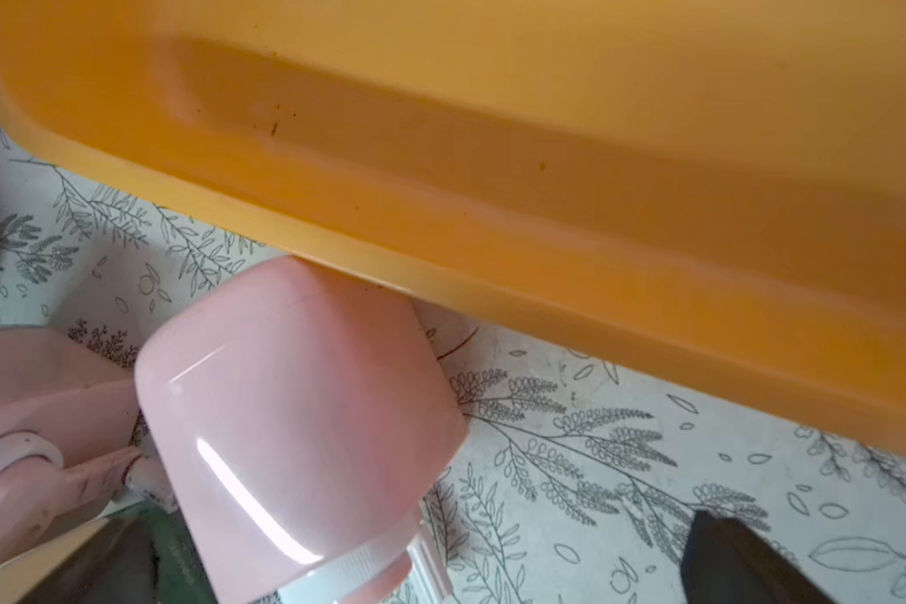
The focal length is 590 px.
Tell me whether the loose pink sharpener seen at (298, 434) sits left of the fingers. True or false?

true

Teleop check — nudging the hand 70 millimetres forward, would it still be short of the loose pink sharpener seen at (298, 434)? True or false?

false

